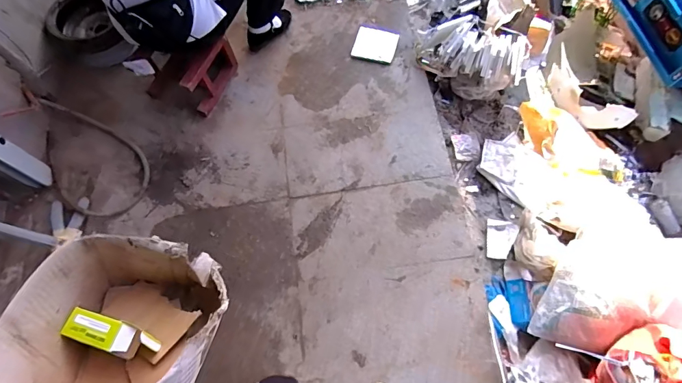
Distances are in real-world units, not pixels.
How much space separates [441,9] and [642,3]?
796 mm

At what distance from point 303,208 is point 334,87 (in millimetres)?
502

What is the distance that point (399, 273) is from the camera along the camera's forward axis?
1.311 metres

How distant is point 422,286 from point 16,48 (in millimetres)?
1511

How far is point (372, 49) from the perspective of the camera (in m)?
1.620

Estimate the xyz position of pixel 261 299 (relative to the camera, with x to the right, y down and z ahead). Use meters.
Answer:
(-0.250, 0.343, 1.288)

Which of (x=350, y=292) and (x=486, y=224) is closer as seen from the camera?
(x=350, y=292)

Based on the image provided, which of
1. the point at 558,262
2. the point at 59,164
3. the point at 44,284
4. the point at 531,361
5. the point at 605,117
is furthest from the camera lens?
the point at 605,117

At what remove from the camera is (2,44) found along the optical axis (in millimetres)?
1277

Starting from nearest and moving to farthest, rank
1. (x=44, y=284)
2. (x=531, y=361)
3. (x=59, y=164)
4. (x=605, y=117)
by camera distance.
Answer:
(x=44, y=284), (x=531, y=361), (x=59, y=164), (x=605, y=117)

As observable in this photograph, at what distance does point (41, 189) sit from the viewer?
4.720ft

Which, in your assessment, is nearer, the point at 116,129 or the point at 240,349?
the point at 240,349

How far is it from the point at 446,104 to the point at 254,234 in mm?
898

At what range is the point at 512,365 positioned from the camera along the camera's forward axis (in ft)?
3.938

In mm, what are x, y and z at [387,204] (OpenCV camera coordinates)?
(161, 43, 1395)

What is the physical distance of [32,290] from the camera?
2.331 feet

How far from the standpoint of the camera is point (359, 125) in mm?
1514

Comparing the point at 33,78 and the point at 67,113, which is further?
the point at 67,113

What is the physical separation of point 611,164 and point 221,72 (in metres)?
1.589

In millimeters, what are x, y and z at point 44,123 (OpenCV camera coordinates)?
(-1078, -247, 1480)

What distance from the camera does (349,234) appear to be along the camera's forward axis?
53.71 inches

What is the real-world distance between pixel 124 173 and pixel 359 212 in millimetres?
860

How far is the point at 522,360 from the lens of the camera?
1219 mm
